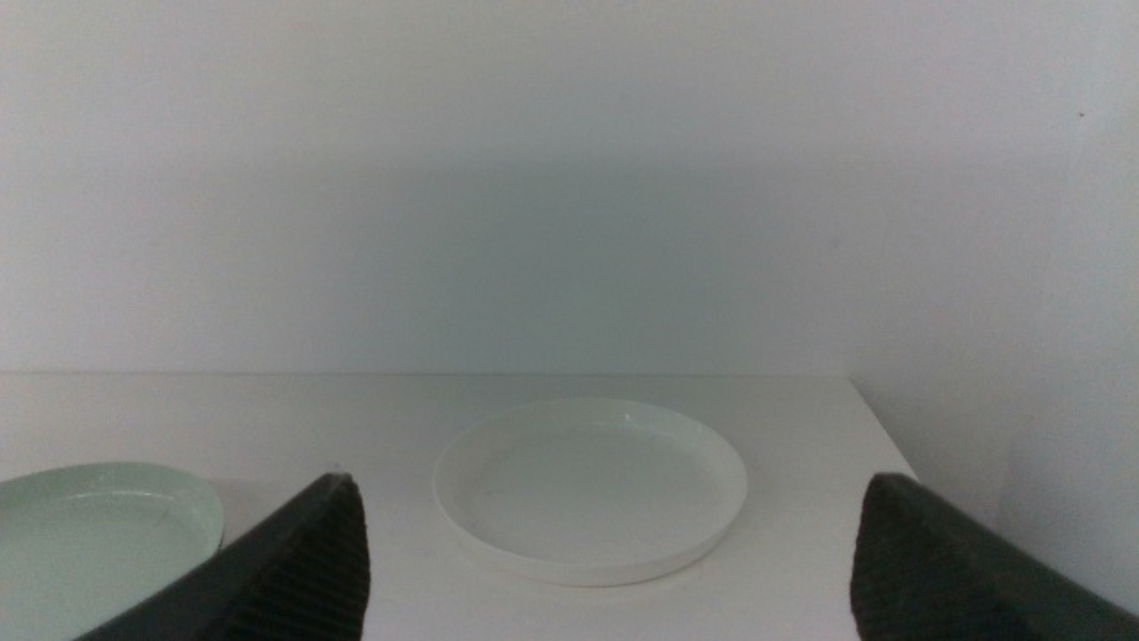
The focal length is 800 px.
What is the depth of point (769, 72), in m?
0.574
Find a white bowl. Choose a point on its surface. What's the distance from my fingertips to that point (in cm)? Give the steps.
Where the fingertips would meet: pixel (607, 541), depth ≈ 11.9 cm
White bowl: pixel (591, 488), depth ≈ 49.9 cm
Forward = object depth - fingertip depth = 49.9 - 11.9 = 38.0 cm
Right of the fingertips ≈ 1.4 cm
Down from the fingertips ≈ 7.0 cm
Total distance = √(forward² + right² + down²) = √(38.0² + 1.4² + 7.0²) = 38.7 cm
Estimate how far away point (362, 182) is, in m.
0.609
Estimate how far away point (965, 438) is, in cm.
67.0
